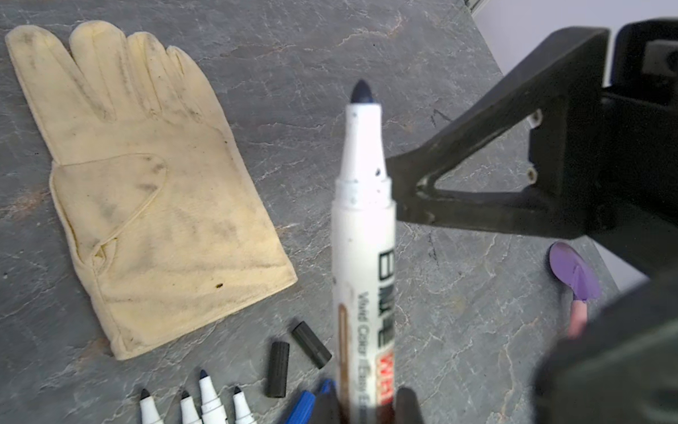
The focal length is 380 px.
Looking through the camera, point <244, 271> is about 300 millimeters away.
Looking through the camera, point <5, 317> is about 231 millimeters away.
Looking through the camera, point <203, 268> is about 287 millimeters away.
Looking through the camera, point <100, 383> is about 239 millimeters away.
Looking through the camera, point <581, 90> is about 112 millimeters away.
